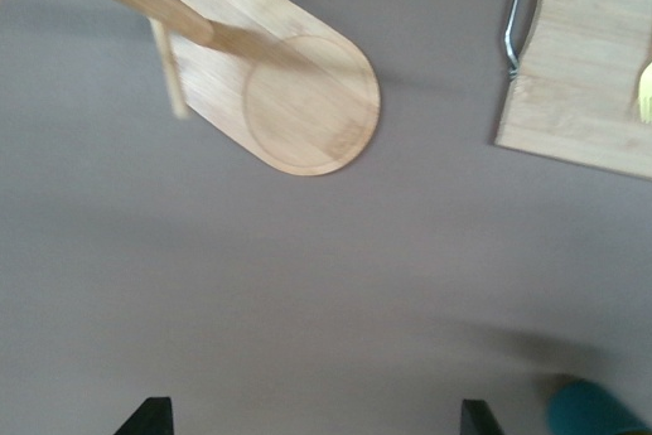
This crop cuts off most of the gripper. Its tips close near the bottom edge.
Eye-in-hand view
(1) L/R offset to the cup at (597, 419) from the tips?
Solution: Right by 236 millimeters
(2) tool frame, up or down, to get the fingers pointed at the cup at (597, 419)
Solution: Down
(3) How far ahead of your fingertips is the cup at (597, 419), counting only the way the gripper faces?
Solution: Approximately 266 millimeters
